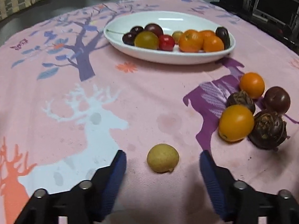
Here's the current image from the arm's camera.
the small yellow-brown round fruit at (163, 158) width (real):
2.6 cm
